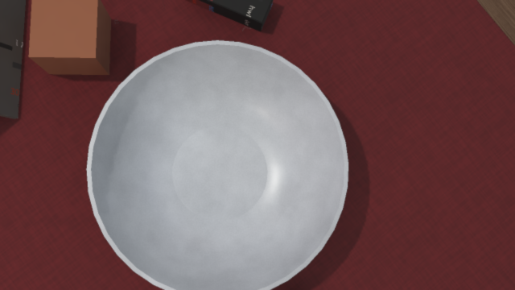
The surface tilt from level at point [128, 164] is 46 degrees.
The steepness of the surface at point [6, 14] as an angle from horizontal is 63 degrees.
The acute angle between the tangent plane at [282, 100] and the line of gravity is 39 degrees.
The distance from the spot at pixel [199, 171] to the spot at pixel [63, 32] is 14.6 cm.
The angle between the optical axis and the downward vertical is 8 degrees.
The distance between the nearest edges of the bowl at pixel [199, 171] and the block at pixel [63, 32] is 3.0 cm.
